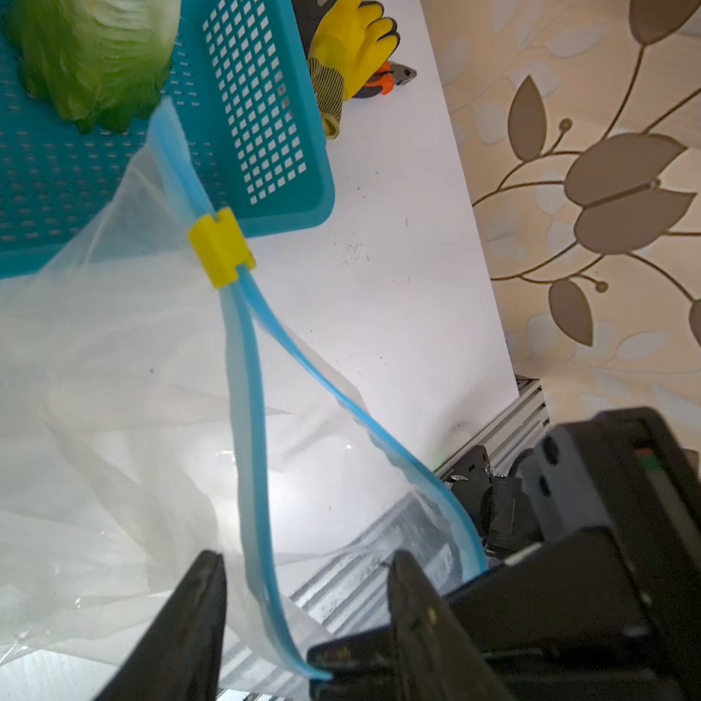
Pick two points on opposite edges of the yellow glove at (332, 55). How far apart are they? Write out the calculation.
True span ≈ 8.1 cm
Edges: (312, 42), (367, 79)
Apparent span = √((367 − 312)² + (79 − 42)²) = 66 px
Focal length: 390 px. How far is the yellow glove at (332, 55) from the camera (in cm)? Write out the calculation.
Distance from the camera = focal length × true span ÷ apparent span = 390 × 8.1 ÷ 66 = 47.9 cm
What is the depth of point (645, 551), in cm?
9.1
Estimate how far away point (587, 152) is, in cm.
56.7
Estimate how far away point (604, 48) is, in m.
0.52
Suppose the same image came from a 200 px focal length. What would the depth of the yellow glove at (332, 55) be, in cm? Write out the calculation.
Distance from the camera = focal length × true span ÷ apparent span = 200 × 8.1 ÷ 66 = 24.5 cm
